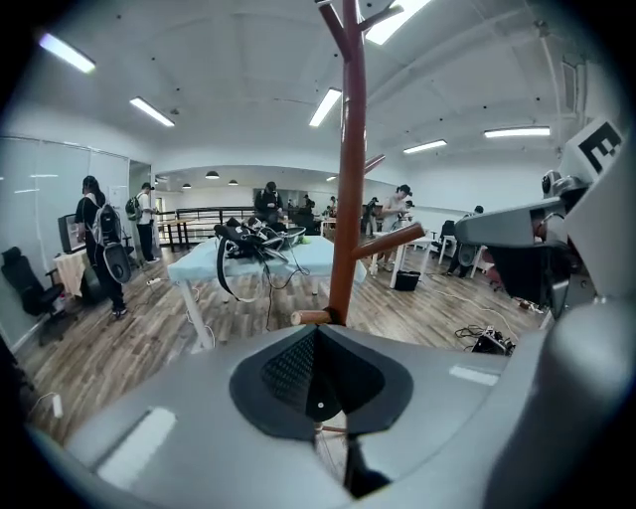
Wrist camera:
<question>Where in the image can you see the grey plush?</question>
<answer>I don't see the grey plush anywhere in the frame.</answer>
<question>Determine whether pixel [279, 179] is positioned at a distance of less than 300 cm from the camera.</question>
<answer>No.</answer>
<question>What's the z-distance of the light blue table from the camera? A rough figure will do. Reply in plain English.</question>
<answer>Close to 81 cm.</answer>
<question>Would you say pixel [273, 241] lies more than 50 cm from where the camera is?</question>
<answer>Yes.</answer>
